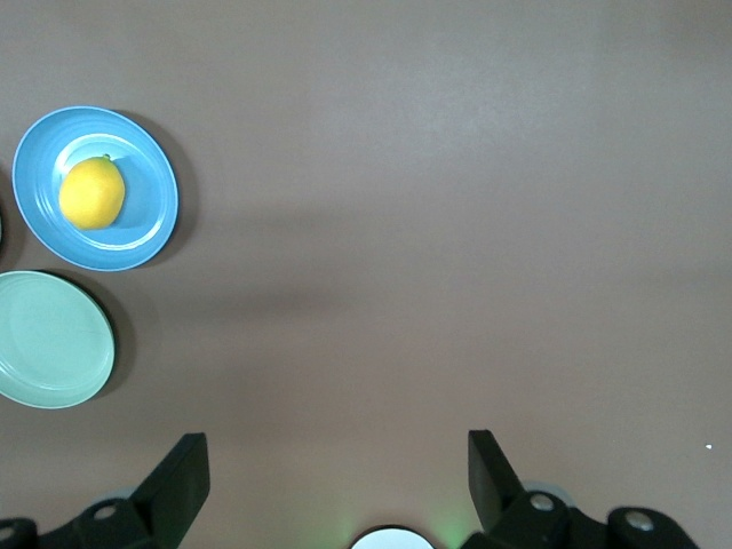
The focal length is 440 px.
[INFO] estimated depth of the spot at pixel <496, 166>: 54.5 centimetres
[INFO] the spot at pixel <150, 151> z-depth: 53.3 centimetres
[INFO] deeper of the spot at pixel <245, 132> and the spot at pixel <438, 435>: the spot at pixel <438, 435>
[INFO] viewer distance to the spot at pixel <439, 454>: 64.8 centimetres
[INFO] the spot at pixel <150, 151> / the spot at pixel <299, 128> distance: 18.2 centimetres
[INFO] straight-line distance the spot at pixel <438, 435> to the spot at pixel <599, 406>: 23.3 centimetres
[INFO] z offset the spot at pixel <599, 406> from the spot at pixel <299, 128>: 9.2 centimetres
